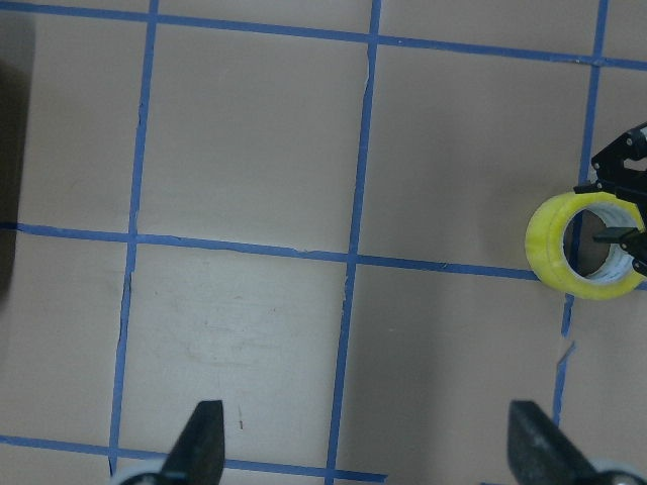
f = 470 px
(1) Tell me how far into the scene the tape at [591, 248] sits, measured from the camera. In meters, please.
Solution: 0.515
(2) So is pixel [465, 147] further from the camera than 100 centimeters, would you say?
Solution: No.
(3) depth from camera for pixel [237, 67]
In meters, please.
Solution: 0.509
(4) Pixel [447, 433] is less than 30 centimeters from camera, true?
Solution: No.
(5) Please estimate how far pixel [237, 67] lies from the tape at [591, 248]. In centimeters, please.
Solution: 43.6
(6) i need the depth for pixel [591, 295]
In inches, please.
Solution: 18.3
